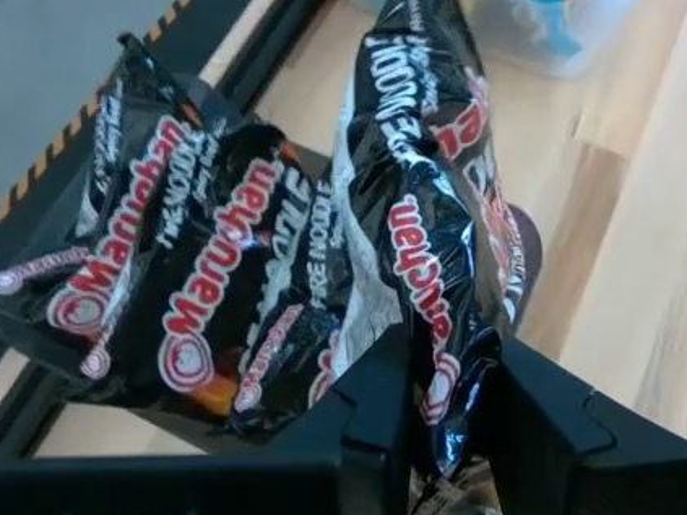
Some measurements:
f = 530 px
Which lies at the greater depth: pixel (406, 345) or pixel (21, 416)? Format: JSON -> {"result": "pixel (21, 416)"}
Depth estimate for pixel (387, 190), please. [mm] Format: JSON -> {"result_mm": 97}
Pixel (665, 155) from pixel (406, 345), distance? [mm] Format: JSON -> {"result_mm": 297}
